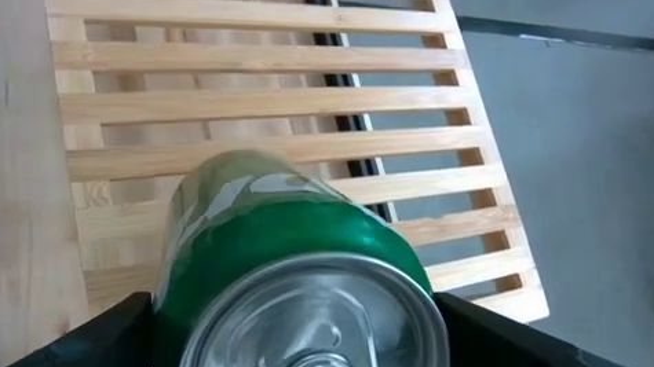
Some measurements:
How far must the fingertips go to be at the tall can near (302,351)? approx. 1.1 inches
